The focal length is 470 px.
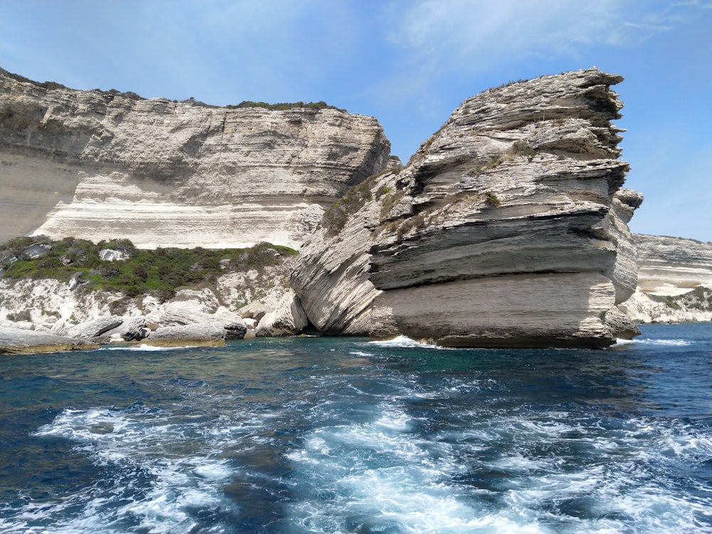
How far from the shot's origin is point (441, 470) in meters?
6.24

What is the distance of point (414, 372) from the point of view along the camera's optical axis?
13.3 meters

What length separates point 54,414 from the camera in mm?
9812

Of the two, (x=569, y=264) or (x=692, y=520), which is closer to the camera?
(x=692, y=520)

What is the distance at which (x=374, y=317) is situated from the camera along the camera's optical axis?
23109 millimetres

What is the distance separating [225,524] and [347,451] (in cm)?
257

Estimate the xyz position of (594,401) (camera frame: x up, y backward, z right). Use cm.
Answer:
(-269, -943, 479)

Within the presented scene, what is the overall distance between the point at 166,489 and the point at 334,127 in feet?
159

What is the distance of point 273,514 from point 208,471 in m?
1.68

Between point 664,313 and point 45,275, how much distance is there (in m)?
65.1

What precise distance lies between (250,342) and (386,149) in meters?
35.9

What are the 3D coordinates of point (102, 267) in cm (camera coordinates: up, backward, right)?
(-3, -3878, -2094)

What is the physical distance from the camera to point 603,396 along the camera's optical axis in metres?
9.81

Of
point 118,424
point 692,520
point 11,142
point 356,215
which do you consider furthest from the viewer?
point 11,142

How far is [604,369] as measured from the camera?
13016 mm

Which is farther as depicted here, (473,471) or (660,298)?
(660,298)

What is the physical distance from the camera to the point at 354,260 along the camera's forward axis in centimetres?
2584

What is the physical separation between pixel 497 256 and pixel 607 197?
14.2 feet

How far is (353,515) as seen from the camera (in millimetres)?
5117

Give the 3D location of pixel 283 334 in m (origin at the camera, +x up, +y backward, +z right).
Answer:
(-4.34, -30.34, -4.71)

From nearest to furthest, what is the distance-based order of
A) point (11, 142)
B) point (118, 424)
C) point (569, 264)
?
point (118, 424) < point (569, 264) < point (11, 142)

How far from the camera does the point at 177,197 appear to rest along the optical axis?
47.7 metres

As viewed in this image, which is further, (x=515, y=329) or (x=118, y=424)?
(x=515, y=329)
